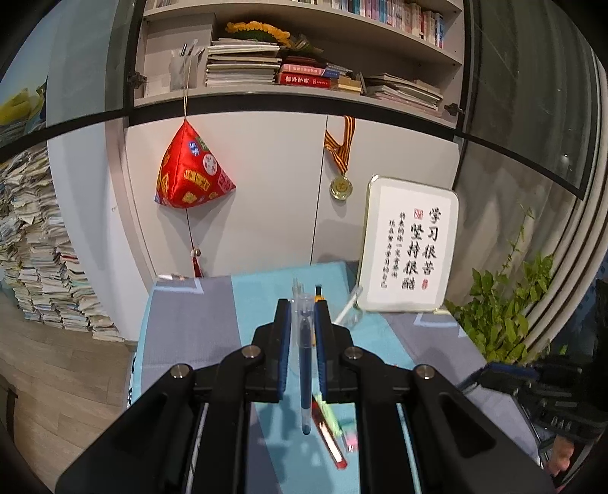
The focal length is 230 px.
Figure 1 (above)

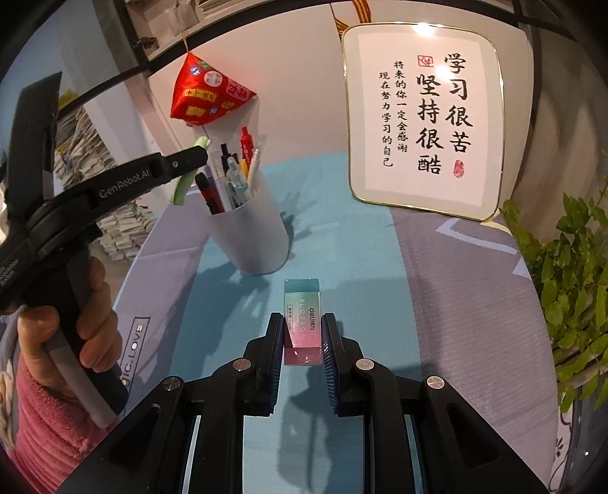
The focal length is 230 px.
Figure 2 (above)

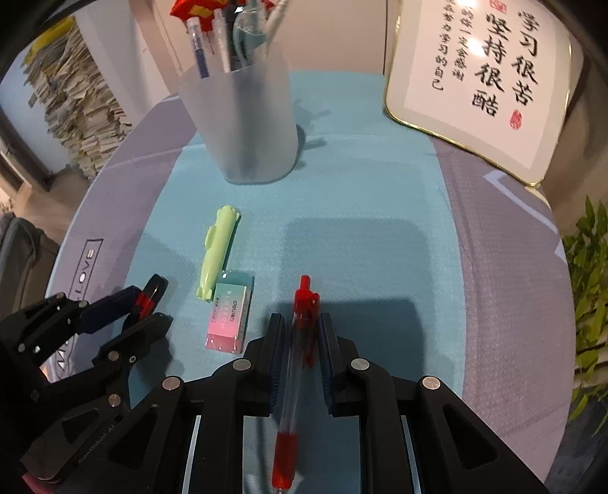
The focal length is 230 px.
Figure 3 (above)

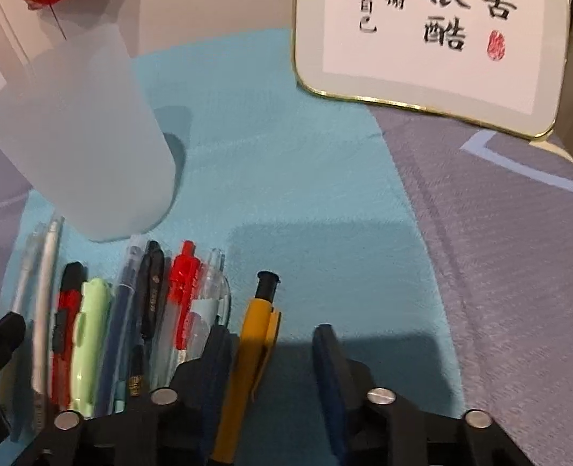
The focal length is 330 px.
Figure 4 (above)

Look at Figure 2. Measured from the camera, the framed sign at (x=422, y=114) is 200 millimetres away.
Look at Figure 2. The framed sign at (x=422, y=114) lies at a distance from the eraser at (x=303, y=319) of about 249 millimetres.
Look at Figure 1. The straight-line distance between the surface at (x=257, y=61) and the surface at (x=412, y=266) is 602 millimetres.
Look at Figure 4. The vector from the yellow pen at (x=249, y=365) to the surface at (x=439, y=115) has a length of 193 millimetres.
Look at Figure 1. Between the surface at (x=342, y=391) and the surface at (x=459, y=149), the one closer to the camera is the surface at (x=342, y=391).
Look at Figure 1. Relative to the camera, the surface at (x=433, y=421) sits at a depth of 43 millimetres.
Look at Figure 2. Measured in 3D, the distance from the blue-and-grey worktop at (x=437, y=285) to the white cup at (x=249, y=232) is 185 millimetres.
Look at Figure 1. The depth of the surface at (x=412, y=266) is 395 millimetres.
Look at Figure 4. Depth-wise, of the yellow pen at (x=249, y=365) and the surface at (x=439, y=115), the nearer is the yellow pen at (x=249, y=365).
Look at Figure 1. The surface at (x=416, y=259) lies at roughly 393 millimetres from the camera.
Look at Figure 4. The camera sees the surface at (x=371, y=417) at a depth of 70 millimetres.
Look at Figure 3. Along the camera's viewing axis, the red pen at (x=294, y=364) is 117 millimetres out.
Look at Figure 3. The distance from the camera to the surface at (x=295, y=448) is 96 millimetres.
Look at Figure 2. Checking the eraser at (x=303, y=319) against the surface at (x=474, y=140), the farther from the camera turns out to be the surface at (x=474, y=140).
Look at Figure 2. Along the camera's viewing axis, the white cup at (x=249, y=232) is 210 millimetres out.
